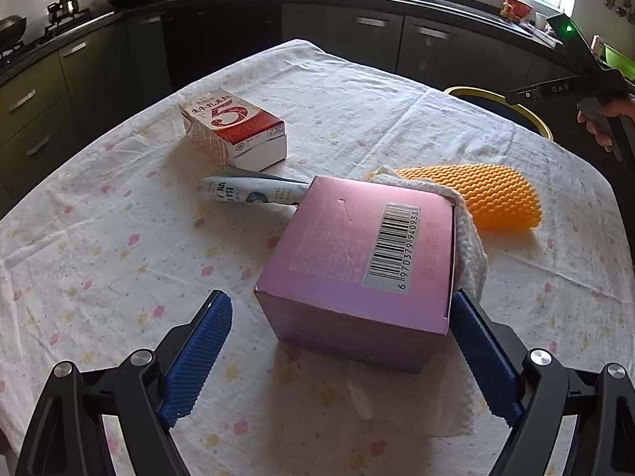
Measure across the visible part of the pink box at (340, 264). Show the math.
True span ~ 7.6 cm
Edge pixels: (275, 249), (451, 290)
Span in the image = sqrt((451 - 275)**2 + (290 - 249)**2) = 181 px
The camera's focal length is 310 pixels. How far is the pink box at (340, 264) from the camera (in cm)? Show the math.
Depth = focal length * true span / span in the image = 310 * 7.6 / 181 = 13.0 cm
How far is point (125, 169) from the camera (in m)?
0.234
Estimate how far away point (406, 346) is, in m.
0.116
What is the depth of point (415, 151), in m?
0.287
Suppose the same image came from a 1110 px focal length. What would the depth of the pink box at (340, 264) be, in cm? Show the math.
Depth = focal length * true span / span in the image = 1110 * 7.6 / 181 = 46.6 cm
